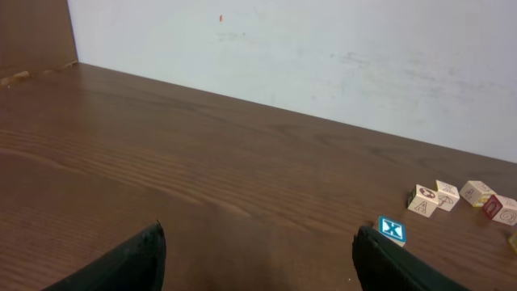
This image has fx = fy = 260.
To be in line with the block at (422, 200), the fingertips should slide 231 mm to the right.
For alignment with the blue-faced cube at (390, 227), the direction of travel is right.
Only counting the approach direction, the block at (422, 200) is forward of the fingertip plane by 227 mm.
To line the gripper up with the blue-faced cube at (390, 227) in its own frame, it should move 152 mm to the right and 147 mm down.
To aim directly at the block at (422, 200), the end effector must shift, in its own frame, down.
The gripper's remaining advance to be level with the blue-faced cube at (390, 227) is 160 mm.
